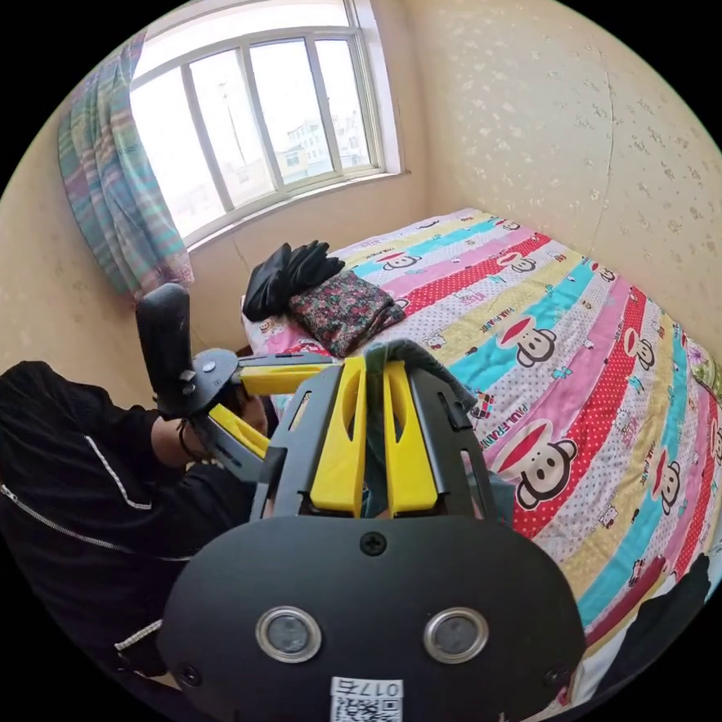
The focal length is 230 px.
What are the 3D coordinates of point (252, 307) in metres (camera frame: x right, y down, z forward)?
(-0.407, -0.199, 0.795)

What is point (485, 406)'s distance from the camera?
18.77 inches

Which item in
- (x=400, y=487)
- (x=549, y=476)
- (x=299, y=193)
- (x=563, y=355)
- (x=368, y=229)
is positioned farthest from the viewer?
(x=368, y=229)

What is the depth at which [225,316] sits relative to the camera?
1378 mm

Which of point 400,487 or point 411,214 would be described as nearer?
point 400,487

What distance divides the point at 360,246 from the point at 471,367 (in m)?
0.842

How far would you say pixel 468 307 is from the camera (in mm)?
673

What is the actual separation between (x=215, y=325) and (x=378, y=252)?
1155 millimetres

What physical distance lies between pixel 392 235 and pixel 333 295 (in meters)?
0.646

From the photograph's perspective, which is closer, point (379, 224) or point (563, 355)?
point (563, 355)

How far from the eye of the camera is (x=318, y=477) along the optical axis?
6.5 centimetres

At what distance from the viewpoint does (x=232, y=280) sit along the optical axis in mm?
1248

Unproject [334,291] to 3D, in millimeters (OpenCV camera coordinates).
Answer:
(-91, -232, 746)

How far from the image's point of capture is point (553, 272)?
2.428 ft

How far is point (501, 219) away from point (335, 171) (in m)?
1.161

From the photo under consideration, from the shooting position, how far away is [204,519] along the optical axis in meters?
0.365

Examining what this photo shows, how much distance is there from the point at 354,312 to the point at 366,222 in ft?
3.605

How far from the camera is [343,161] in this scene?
4.259 ft

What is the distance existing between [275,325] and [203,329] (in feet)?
3.141

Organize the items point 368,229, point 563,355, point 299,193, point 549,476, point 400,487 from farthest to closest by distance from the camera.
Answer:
point 368,229
point 299,193
point 563,355
point 549,476
point 400,487

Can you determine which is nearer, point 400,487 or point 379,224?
point 400,487

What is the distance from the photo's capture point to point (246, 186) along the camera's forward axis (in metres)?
1.121

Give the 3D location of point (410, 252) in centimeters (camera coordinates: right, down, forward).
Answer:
(22.3, -50.6, 98.3)
